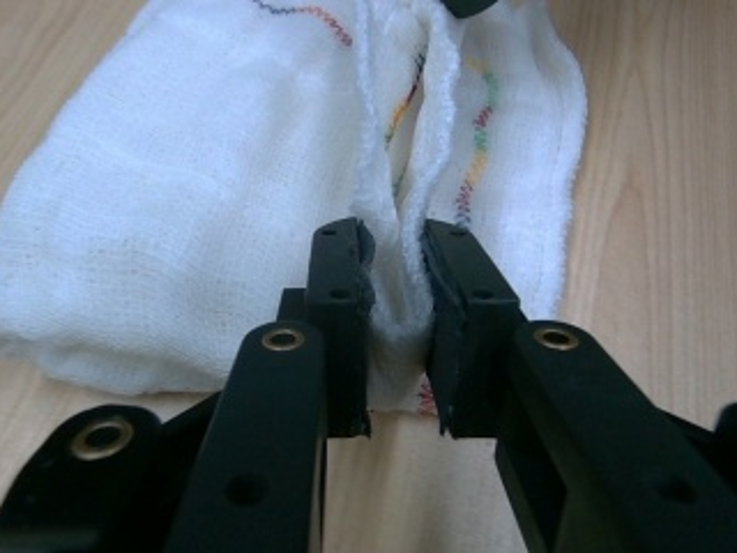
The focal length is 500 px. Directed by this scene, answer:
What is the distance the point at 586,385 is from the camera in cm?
6.3

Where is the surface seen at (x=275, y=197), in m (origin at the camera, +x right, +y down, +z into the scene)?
(-0.021, -0.017, 0.109)

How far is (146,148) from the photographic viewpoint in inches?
4.24

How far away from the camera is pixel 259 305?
0.100m

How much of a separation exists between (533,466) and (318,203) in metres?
0.069

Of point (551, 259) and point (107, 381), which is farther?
point (551, 259)

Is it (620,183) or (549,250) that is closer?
(549,250)

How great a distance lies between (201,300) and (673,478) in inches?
3.15

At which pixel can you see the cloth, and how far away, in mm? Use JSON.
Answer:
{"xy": [178, 208], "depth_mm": 101}

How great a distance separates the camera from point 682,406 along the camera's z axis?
0.425ft

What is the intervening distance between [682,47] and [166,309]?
7.91 inches

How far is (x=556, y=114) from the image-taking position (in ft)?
0.529

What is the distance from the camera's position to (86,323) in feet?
0.308

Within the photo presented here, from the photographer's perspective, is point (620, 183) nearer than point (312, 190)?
No

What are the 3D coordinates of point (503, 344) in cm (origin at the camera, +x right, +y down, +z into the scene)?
(2.1, 1.0, 7.7)

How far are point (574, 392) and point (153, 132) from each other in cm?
10.0

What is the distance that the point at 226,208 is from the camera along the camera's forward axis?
0.104 metres

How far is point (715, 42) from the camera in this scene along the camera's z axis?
7.35 inches
